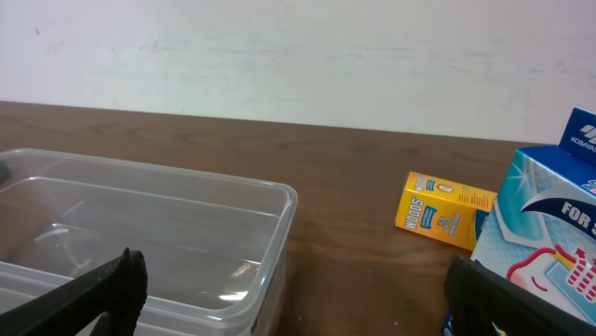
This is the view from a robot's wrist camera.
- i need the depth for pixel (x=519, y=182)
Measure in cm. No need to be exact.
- 16 centimetres
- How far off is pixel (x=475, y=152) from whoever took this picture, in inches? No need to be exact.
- 20 inches
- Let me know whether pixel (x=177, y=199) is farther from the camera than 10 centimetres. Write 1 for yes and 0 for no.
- 1
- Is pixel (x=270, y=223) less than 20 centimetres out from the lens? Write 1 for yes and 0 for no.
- 0
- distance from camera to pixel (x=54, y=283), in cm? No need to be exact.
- 19 centimetres
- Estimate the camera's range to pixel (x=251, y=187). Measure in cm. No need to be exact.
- 26 centimetres
